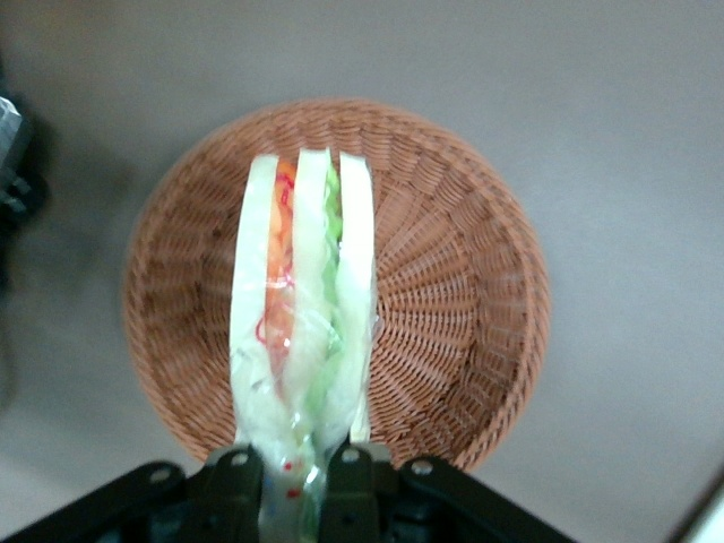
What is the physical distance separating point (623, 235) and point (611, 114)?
0.092 meters

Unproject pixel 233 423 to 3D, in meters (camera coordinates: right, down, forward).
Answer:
(-0.104, 0.116, 0.347)

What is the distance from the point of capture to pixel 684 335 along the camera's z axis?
1.152 feet

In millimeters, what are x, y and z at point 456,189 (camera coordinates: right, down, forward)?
(62, -59, 296)

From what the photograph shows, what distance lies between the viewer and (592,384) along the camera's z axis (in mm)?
361

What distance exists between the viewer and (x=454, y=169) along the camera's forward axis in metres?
0.280

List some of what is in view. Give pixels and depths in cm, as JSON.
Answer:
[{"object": "wrapped sandwich", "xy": [302, 338], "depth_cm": 12.7}]

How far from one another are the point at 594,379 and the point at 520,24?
0.282 m

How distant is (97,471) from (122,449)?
0.033 metres

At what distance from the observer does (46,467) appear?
1.280 feet

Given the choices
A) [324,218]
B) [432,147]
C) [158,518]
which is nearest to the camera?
[158,518]

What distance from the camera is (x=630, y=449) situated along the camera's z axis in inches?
14.57

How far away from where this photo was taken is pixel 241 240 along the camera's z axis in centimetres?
13.6

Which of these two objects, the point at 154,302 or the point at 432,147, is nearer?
the point at 432,147

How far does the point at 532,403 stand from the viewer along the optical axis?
0.365 m

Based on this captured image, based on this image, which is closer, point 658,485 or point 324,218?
point 324,218

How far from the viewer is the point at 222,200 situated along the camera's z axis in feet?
1.039

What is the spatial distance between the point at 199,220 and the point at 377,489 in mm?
259
